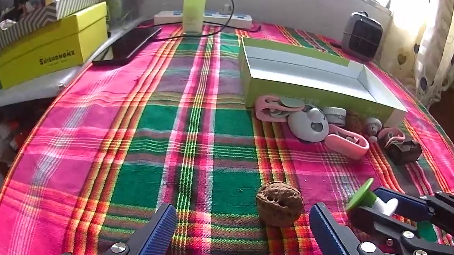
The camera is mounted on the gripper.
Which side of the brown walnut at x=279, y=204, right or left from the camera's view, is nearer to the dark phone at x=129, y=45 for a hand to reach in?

left

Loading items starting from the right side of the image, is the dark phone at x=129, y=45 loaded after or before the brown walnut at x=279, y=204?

after

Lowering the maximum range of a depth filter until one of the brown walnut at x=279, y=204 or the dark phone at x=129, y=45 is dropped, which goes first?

the dark phone

